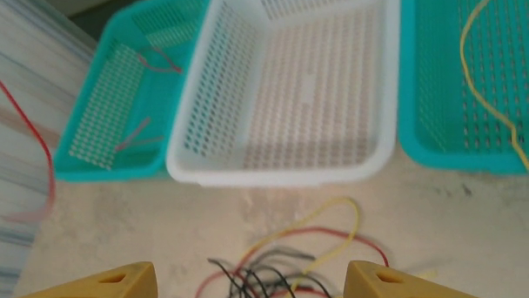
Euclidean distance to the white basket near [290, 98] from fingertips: 41.7 centimeters
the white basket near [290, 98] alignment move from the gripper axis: 5.4 centimeters right, then 7.8 centimeters down
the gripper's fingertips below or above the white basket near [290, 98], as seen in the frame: below
